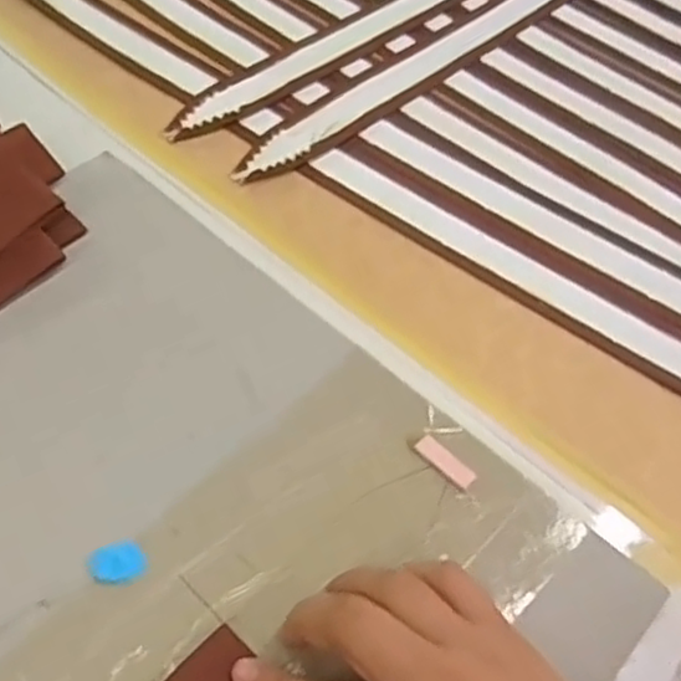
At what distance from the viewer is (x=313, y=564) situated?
0.355 m

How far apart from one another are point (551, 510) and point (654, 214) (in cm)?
19.9

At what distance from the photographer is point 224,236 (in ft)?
1.479

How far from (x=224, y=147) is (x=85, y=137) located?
8.1 centimetres

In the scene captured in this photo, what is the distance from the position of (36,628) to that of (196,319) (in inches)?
6.35

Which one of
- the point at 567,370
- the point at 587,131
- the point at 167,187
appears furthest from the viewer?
the point at 587,131

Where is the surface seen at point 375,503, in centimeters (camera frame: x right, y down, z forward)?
(1.5, 7.2, 37.3)

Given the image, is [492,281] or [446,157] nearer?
[492,281]

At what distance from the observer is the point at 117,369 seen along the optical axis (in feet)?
1.330

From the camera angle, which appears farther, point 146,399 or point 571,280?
point 571,280

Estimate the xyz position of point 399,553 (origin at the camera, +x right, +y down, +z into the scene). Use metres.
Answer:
(0.025, 0.090, 0.360)

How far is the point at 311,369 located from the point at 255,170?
0.133 m

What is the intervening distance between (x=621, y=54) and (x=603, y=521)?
13.65 inches

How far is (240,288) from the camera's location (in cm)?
43.5

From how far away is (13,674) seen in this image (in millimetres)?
321

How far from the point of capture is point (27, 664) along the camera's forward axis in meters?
0.324

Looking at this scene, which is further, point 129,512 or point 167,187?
point 167,187

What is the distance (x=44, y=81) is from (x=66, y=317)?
0.179m

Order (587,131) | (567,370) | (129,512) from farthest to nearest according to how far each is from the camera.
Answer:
(587,131) > (567,370) > (129,512)

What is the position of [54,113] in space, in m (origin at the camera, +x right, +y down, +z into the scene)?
(-0.169, -0.134, 0.491)

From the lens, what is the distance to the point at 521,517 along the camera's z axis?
1.223 feet

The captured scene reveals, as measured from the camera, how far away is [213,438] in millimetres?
390

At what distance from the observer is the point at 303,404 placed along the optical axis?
39.9 centimetres
